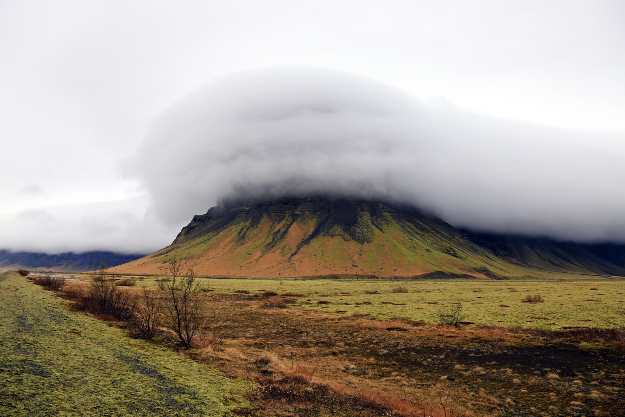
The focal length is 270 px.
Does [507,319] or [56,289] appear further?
[56,289]

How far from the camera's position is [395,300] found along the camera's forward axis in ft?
205

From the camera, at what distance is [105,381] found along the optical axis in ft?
32.2

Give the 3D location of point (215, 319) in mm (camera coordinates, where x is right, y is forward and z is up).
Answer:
(-14328, 40321, -16686)

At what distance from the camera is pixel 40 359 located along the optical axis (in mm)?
10440

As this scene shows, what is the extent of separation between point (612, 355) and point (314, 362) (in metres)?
21.7

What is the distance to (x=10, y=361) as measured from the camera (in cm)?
948

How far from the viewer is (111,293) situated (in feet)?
101

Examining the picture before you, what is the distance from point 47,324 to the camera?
53.7 feet

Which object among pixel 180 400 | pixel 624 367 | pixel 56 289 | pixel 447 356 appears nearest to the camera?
pixel 180 400

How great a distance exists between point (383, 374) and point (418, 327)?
588 inches

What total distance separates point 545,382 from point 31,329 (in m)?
29.7

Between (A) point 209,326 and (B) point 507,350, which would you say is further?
(A) point 209,326

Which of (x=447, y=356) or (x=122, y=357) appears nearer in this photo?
(x=122, y=357)

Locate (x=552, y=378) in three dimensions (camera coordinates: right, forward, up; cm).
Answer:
(1533, 1739, -1096)

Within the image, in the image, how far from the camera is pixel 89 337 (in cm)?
1590

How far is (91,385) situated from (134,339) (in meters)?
12.4

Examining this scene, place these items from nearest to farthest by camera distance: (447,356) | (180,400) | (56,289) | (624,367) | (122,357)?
(180,400), (122,357), (624,367), (447,356), (56,289)

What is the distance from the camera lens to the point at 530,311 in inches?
1584

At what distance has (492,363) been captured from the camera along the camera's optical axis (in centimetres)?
2089

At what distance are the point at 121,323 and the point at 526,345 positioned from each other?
36.0 meters

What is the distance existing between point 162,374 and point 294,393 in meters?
6.35

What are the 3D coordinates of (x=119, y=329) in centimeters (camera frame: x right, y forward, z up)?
(-1543, 2189, -984)
